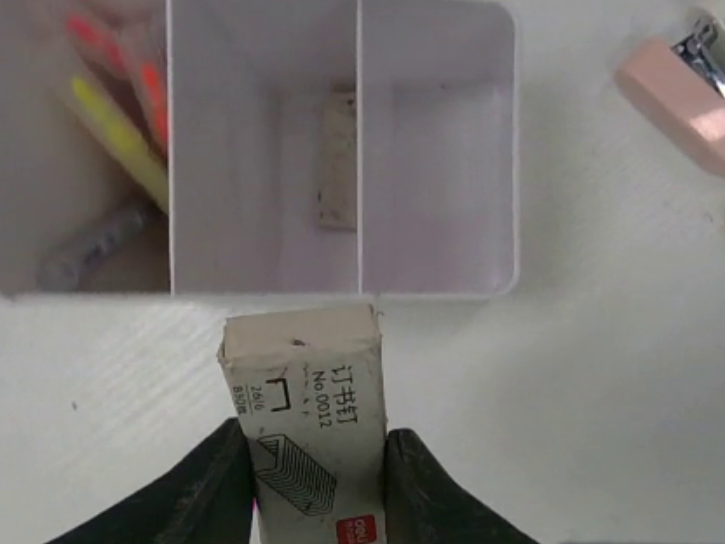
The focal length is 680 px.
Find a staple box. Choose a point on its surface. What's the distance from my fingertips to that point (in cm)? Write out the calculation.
Where the fingertips would meet: at (317, 438), depth ≈ 14.9 cm
Staple box: at (302, 368), depth ≈ 12.3 cm
Ahead = object depth - fingertip depth = 12.3 - 14.9 = -2.6 cm
Right of the fingertips ≈ -0.2 cm
Down from the fingertips ≈ -1.6 cm
Distance = √(ahead² + right² + down²) = √((-2.6)² + (-0.2)² + (-1.6)²) = 3.1 cm
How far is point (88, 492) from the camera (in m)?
0.323
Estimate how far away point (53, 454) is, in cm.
32.5
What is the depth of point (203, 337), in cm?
30.8
